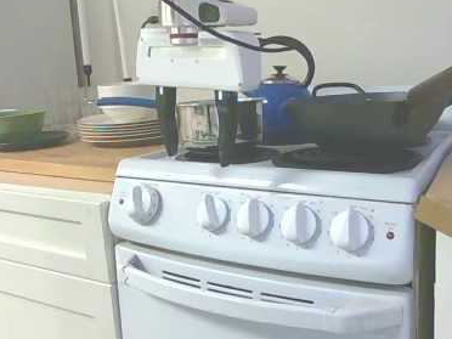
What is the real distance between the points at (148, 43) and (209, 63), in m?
0.116
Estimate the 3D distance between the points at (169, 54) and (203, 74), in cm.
6.9
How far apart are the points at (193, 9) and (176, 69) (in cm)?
9.3
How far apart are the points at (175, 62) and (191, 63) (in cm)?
2.9
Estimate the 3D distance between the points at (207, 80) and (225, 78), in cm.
3.1
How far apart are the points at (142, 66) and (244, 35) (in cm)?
18.2
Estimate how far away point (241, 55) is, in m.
0.566
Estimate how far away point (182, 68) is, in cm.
63.1
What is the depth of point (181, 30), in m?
0.607
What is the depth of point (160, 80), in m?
0.660
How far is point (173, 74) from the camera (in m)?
0.643
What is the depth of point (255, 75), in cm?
58.5
